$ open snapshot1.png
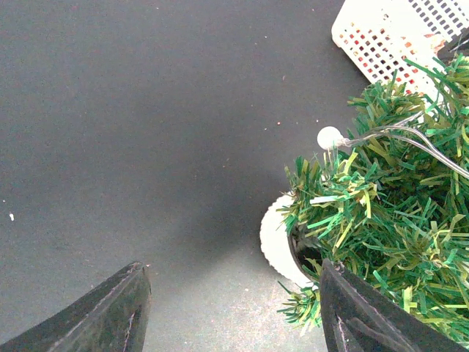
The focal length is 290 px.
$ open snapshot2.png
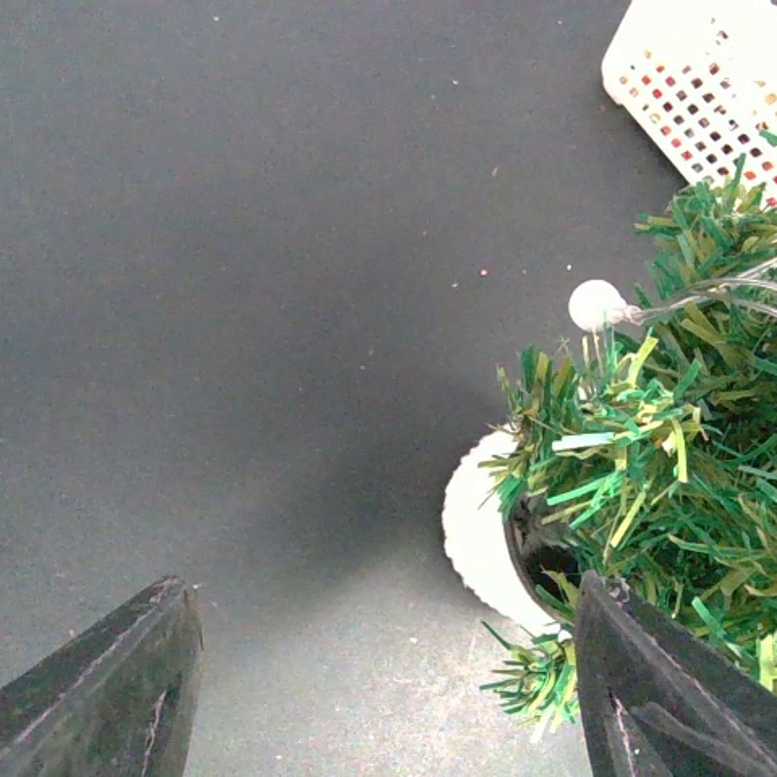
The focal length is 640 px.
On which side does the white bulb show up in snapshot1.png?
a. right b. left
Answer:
a. right
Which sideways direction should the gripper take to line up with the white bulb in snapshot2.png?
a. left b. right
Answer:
b. right
